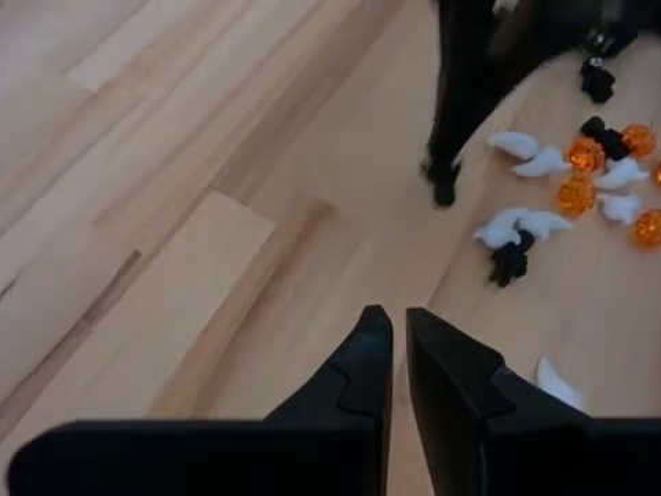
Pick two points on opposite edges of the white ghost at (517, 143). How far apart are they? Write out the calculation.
Actual size ≈ 2.9 cm
Edges: (494, 133), (537, 152)
Apparent size = √((537 - 494)² + (152 - 133)²) = 47 px
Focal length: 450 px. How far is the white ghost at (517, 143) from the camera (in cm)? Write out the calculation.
Depth = focal length · actual size / apparent size = 450 · 2.9 / 47 = 27.8 cm
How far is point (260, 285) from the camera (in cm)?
23.0
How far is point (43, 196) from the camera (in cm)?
23.4
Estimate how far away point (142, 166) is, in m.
0.248
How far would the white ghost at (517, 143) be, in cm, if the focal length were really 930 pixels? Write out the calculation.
Depth = focal length · actual size / apparent size = 930 · 2.9 / 47 = 57.4 cm
